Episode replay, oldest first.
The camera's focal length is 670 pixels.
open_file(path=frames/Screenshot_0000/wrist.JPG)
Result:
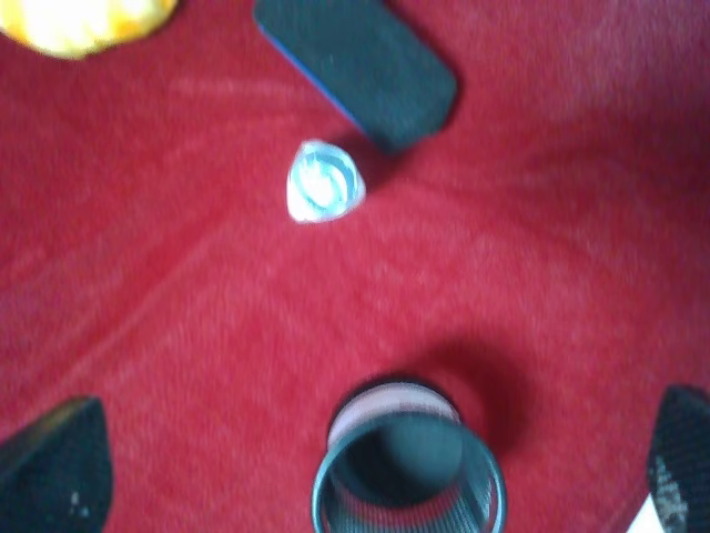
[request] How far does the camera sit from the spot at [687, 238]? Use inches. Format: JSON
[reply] {"answer_in": 15.7}
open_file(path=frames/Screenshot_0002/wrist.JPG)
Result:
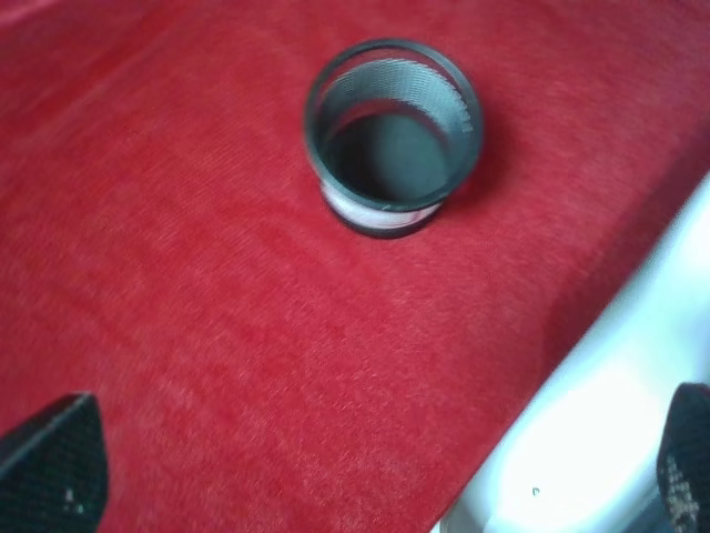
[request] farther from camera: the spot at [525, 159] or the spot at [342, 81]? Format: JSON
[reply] {"answer": "spot at [525, 159]"}
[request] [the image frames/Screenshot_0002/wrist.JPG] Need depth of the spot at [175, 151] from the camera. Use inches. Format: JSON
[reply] {"answer_in": 17.0}
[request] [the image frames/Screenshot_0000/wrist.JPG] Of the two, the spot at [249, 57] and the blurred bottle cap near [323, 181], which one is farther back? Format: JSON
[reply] {"answer": "spot at [249, 57]"}
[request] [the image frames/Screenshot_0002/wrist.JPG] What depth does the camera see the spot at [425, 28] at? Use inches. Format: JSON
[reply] {"answer_in": 17.5}
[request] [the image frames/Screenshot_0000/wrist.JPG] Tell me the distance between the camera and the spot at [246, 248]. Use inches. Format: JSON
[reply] {"answer_in": 15.5}
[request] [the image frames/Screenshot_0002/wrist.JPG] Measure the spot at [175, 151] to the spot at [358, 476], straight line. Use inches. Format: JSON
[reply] {"answer_in": 9.1}
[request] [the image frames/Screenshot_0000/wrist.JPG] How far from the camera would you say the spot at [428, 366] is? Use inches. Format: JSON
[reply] {"answer_in": 15.7}
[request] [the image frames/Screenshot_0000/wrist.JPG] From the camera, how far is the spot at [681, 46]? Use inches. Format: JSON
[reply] {"answer_in": 15.4}
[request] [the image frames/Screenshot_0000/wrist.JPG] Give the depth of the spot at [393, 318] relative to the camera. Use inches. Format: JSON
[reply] {"answer_in": 15.7}
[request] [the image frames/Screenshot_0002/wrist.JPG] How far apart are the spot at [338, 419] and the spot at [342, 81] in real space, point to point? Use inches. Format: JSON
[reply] {"answer_in": 7.8}
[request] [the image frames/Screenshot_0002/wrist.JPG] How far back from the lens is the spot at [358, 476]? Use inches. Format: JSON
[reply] {"answer_in": 15.9}
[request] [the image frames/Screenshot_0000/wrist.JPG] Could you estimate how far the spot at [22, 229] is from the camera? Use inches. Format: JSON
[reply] {"answer_in": 15.5}
